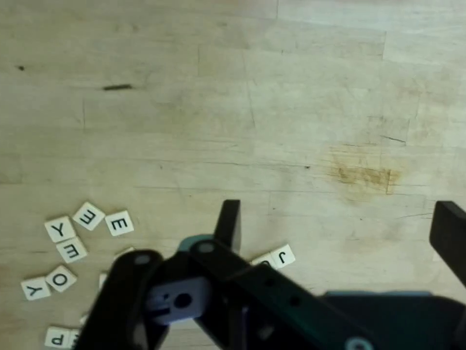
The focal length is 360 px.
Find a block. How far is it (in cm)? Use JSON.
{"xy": [89, 215], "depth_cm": 29.2}
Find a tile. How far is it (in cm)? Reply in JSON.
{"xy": [58, 226], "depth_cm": 29.0}
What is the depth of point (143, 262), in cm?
10.4
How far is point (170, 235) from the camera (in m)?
0.311
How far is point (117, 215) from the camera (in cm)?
29.5
